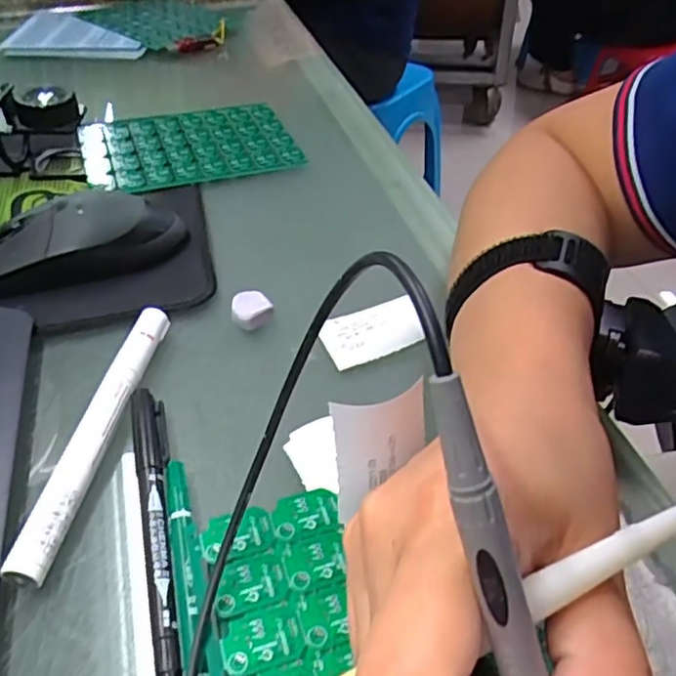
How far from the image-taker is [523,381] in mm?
205

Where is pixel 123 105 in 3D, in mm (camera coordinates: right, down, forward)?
(-233, -253, 701)

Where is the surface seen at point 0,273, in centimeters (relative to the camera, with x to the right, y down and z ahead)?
(-18.1, -3.5, 34.6)

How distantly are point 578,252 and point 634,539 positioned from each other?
154mm

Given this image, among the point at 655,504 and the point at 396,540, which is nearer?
the point at 396,540

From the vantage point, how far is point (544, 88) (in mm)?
2387

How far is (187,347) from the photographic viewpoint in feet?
1.087

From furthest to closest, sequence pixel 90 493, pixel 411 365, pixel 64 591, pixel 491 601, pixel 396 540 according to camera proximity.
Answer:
pixel 411 365
pixel 90 493
pixel 64 591
pixel 396 540
pixel 491 601

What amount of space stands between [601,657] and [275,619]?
10.9 centimetres

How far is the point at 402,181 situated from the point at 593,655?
1.218ft

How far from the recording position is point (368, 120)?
517mm

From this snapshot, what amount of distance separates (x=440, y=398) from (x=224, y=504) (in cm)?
15.9

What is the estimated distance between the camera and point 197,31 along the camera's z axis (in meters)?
0.667

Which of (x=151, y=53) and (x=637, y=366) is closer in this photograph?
(x=637, y=366)

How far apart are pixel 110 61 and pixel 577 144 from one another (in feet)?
1.611

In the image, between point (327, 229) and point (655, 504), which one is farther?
point (327, 229)

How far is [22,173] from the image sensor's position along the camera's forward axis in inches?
17.98

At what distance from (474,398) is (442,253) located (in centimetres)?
19.9

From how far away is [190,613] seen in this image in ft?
0.716

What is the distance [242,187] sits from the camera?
17.85 inches

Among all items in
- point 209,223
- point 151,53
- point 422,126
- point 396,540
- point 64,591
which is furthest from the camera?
point 422,126

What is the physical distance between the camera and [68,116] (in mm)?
434

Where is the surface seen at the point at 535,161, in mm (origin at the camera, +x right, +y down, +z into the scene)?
(103, -92, 336)
